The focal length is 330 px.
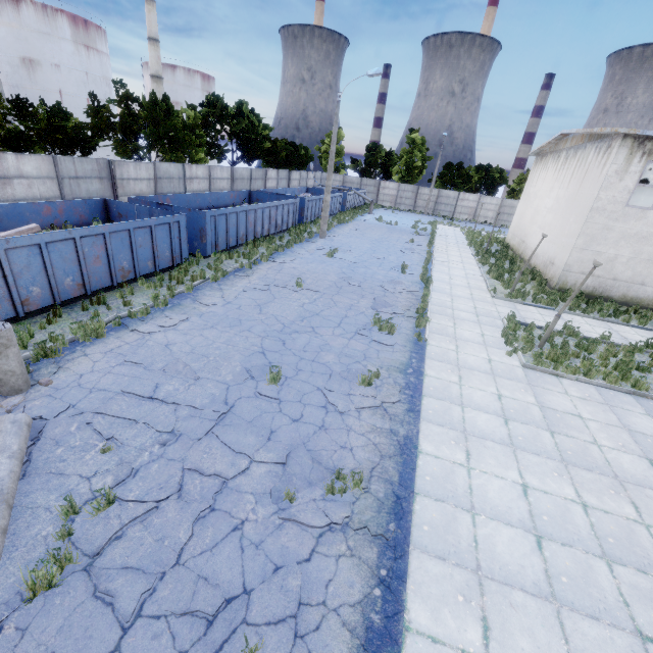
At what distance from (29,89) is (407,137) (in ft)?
161

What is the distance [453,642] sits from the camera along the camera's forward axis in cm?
396

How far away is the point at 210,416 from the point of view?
6.66 metres

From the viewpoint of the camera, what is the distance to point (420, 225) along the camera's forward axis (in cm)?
3709

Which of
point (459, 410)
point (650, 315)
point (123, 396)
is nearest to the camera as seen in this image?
point (123, 396)

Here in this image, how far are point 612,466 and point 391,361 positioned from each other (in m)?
5.34

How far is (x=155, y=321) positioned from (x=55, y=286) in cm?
293

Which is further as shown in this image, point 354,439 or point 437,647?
point 354,439

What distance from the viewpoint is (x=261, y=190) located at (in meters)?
27.2

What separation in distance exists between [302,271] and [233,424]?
10858 mm

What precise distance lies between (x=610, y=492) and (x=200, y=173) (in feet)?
90.4

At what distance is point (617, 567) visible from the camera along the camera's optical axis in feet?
16.5

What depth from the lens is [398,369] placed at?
367 inches

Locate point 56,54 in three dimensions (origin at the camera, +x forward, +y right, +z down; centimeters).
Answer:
(3972, -3283, -3308)

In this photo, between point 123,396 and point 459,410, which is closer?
point 123,396

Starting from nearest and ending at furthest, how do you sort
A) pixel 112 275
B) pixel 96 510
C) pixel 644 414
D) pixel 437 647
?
pixel 437 647, pixel 96 510, pixel 644 414, pixel 112 275

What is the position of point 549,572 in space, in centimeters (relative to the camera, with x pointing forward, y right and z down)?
(483, 330, 365)

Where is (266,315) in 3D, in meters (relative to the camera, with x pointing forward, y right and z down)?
(11.38, -2.08, -0.37)

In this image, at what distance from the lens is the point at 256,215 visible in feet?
64.5

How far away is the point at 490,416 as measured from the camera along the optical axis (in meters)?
7.93

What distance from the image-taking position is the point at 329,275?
16297mm

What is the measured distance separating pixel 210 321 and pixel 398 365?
237 inches
